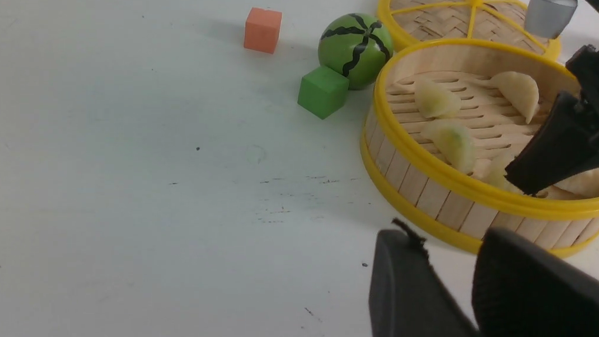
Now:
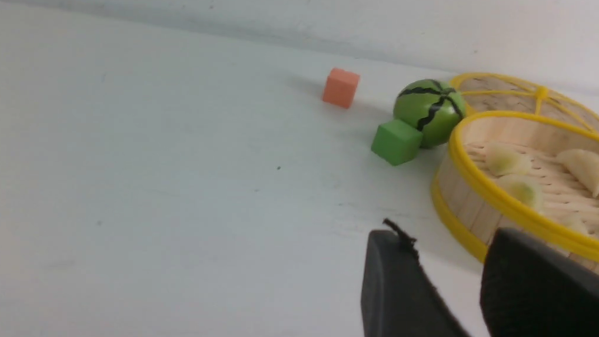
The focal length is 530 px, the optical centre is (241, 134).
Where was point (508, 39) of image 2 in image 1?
out of view
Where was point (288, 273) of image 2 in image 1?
[210, 283]
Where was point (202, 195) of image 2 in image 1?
[114, 202]
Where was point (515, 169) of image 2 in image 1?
[444, 112]
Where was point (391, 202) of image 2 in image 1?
[320, 167]
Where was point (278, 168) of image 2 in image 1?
[197, 148]
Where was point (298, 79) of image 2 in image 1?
[216, 25]
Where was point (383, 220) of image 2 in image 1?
[312, 191]
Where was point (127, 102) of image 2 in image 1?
[22, 95]
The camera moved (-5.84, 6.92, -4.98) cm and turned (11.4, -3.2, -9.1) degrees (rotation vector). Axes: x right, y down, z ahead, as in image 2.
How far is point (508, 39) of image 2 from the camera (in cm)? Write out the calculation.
In image 1: out of view, so can't triangulate
Estimated depth ~ 82.0 cm
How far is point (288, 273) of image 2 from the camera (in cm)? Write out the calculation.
In image 1: (210, 283)
Lens distortion: small
Without the rotation = (210, 283) rotated by (-11.4, 3.2, 9.1) degrees = (205, 399)
Shift in y = 399 - 273 = 126 px
Pixels from centre = 399 - 134 = 265 px
Depth = (focal length * move down - pixels from centre * move ahead) / shift = (530 * 6.92 - 265 * (-4.98)) / 126 = (3667.6 - (-1319.7)) / 126 = 4987.3 / 126 = 39.6 cm
